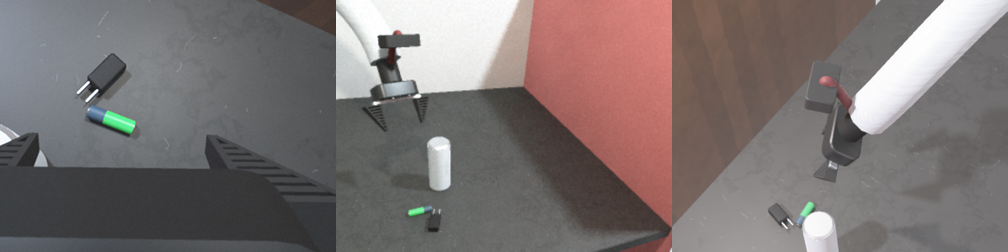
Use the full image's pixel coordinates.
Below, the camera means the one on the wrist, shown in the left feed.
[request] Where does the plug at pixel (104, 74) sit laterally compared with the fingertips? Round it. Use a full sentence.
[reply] Taken left-right from the claw, the plug at pixel (104, 74) is located 2 cm to the left.
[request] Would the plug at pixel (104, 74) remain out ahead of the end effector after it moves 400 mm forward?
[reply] nope
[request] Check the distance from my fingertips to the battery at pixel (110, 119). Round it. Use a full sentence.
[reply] The Euclidean distance from the gripper fingertips to the battery at pixel (110, 119) is 20 cm.
